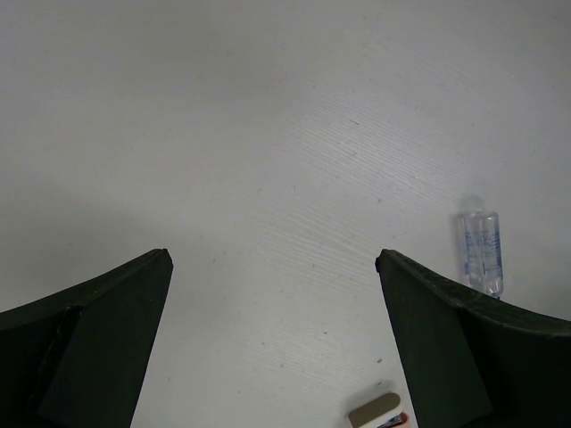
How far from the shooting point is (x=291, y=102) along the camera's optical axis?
33.1 cm

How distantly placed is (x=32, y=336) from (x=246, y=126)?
281 mm

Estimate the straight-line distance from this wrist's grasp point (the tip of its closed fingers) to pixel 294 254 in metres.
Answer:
0.20

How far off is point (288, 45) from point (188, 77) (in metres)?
0.10

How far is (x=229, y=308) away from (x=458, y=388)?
0.28 m

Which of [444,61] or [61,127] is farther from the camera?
[444,61]

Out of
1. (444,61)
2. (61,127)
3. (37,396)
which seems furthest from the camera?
(444,61)

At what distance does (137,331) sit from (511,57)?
0.42m

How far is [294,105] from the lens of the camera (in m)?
0.33

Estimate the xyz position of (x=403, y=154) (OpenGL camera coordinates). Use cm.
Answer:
(11.7, 6.5, -35.3)

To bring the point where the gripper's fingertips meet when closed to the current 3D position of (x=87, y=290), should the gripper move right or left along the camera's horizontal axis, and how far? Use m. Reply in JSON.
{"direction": "left", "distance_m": 0.050}

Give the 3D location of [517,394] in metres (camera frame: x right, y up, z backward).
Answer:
(0.042, -0.032, -0.064)

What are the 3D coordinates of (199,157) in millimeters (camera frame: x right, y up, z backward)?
(-82, 57, -325)

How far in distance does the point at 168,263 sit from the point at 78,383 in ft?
0.23

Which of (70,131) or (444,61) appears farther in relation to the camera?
(444,61)

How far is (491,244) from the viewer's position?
350 mm

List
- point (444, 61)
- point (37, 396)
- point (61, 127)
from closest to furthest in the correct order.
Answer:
point (37, 396) → point (61, 127) → point (444, 61)

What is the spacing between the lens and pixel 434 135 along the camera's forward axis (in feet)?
1.17

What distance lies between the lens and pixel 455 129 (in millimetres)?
358

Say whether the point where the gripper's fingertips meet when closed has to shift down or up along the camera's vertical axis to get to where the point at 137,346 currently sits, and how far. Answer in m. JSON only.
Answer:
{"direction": "down", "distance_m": 0.027}

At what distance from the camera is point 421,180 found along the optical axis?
359 millimetres

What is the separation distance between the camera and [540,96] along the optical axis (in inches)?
14.45

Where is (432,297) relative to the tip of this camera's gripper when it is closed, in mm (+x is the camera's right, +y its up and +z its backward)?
(46, -6, 52)

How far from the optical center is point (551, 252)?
0.39m

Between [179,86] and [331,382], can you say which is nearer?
[179,86]

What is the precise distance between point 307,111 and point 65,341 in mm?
294

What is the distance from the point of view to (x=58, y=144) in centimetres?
30.6
